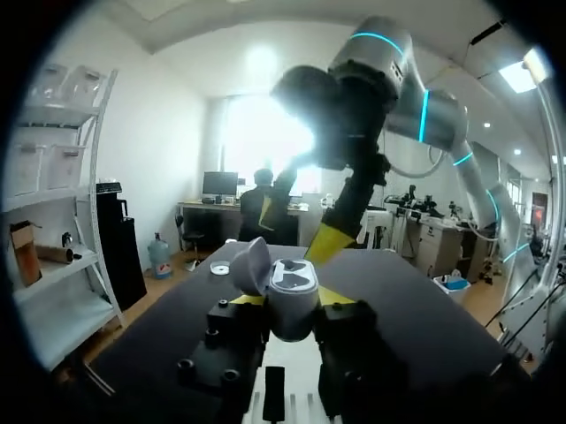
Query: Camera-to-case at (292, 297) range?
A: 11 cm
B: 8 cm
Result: B: 8 cm
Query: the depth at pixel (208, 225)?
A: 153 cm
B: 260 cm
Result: B: 260 cm
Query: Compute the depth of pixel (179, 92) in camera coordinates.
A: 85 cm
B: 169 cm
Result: B: 169 cm
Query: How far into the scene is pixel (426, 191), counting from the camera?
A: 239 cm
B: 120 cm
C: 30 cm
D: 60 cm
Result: A: 239 cm
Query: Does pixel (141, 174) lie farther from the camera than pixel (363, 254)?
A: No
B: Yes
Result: B: Yes
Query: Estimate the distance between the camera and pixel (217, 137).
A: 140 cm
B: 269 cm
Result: B: 269 cm
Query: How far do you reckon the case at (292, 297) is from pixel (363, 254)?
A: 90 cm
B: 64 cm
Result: B: 64 cm
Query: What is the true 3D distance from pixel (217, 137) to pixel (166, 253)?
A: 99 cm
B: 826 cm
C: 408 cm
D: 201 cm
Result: D: 201 cm
